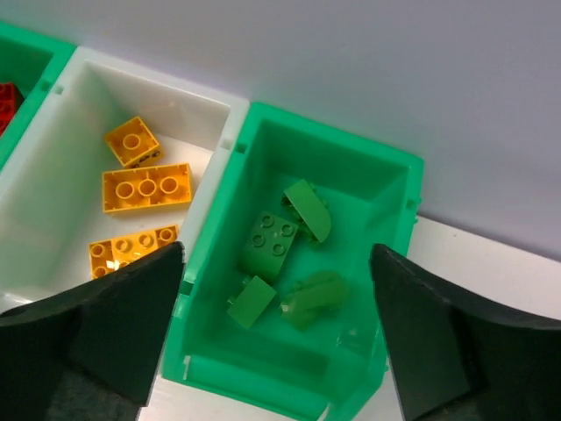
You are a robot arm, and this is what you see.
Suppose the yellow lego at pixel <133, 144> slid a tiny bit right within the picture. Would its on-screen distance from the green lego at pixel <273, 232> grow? no
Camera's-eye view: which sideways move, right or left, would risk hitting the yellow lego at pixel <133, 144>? left
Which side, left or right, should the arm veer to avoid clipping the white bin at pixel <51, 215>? right
